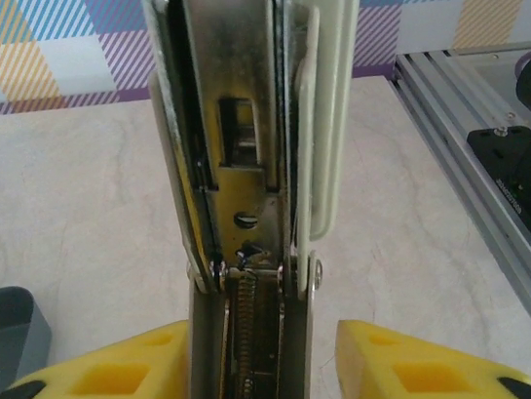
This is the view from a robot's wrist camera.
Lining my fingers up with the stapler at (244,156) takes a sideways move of 0.5 cm left.
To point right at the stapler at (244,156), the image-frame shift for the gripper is up.
